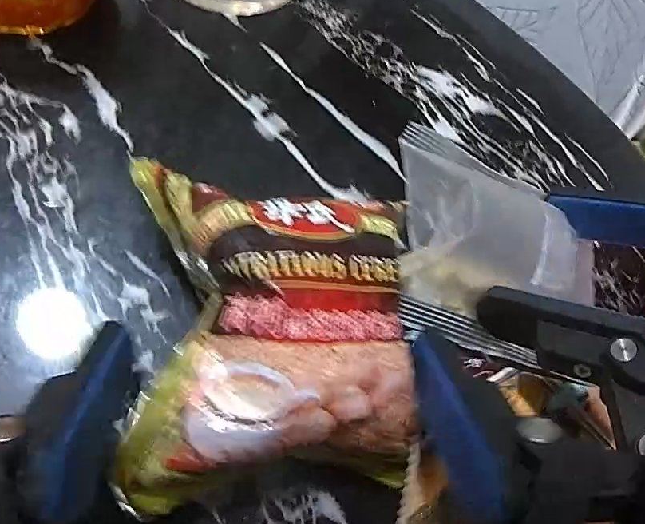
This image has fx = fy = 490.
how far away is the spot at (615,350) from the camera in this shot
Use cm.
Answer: 10.2cm
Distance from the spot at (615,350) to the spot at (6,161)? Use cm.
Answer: 19.3cm
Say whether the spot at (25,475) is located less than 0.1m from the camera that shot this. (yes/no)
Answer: Yes
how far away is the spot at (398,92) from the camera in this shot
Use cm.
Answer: 21.4cm
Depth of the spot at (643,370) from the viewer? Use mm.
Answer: 95mm
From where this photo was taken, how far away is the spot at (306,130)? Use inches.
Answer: 7.4in
